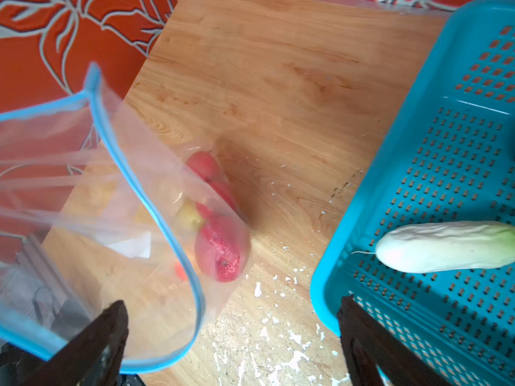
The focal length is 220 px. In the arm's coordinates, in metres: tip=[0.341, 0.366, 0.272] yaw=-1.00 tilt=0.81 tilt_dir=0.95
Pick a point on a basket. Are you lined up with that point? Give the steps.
Basket: at (447, 170)
Where the gripper would land, going straight down: (293, 267)
Offset right in the image ≈ 0.209 m
Offset up in the image ≈ 0.116 m
Image right, in the arm's axes = (cos(yaw), sin(yaw)) = (cos(-1.00), sin(-1.00)) = (0.540, -0.841)
Image up, in the arm's axes = (-sin(yaw), cos(yaw)) = (0.841, 0.540)
Move = offset right × image right + offset up × image up = 0.209 × (0.540, -0.841) + 0.116 × (0.841, 0.540) = (0.210, -0.113) m
Target = tip + move = (0.341, 0.366) + (0.210, -0.113) = (0.551, 0.253) m
Distance to move = √(0.210² + (-0.113)²) = 0.238 m
Lined up (within 0.02 m)? 0.238 ≥ 0.02, so no
